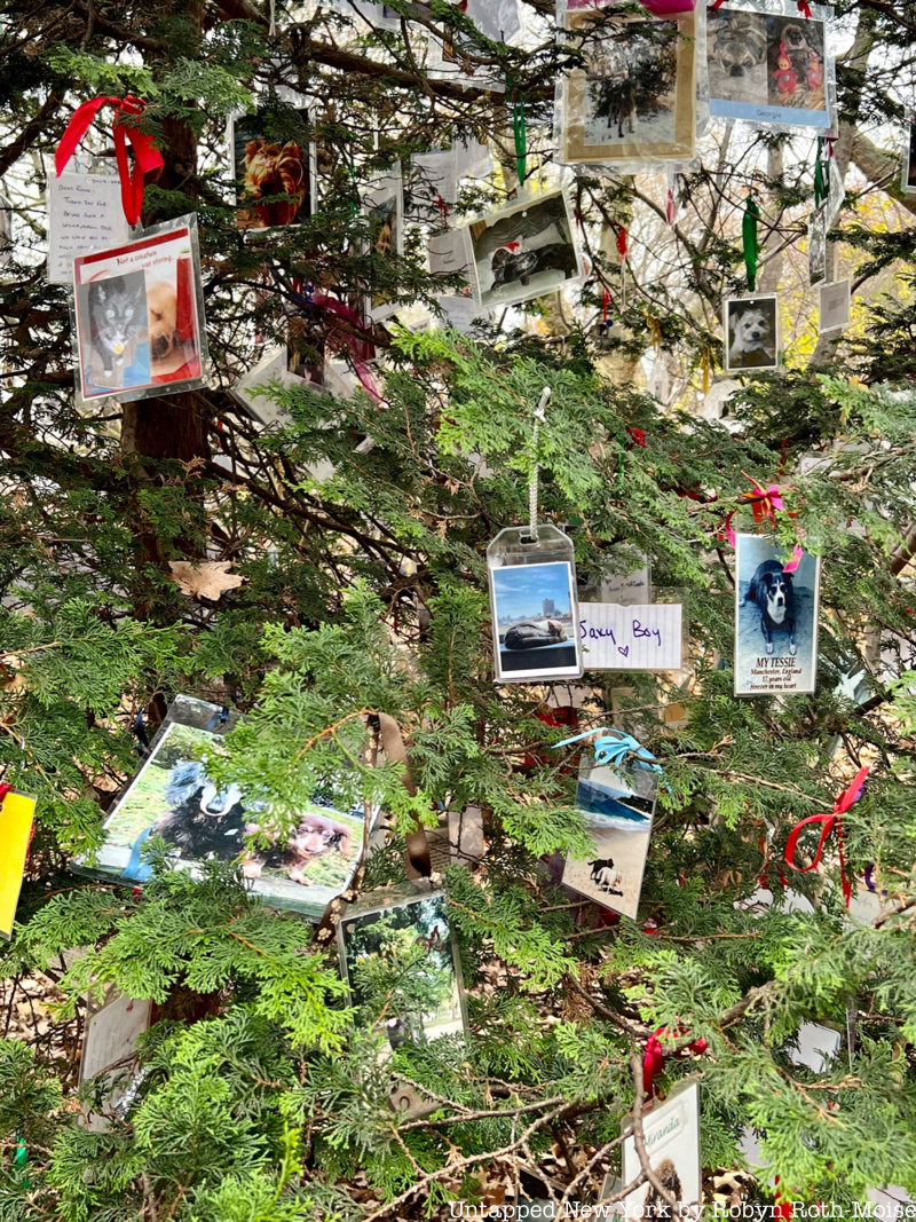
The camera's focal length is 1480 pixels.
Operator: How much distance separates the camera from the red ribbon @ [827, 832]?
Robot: It's about 40.4 inches away.
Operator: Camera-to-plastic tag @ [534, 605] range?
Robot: The camera is 43.0 inches from the plastic tag @ [534, 605].
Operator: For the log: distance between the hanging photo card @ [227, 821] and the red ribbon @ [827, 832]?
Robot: I'd say 17.8 inches.
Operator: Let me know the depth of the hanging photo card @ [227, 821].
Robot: Its depth is about 45.4 inches.
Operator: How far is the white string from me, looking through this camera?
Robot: Close to 40.3 inches.
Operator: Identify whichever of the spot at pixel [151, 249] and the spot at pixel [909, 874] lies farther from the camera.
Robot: The more distant is the spot at pixel [151, 249].
